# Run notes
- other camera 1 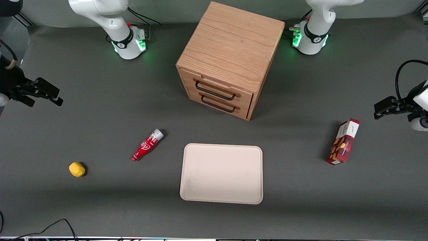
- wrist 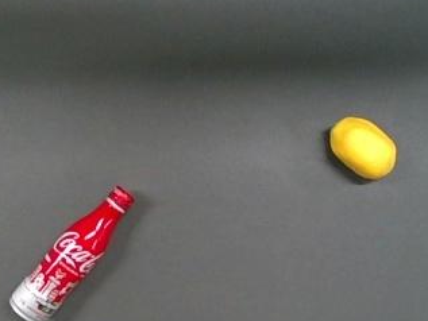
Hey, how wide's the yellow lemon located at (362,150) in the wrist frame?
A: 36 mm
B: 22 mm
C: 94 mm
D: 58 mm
D

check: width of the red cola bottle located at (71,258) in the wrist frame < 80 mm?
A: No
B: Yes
B

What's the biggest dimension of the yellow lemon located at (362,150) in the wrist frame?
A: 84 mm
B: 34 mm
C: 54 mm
A

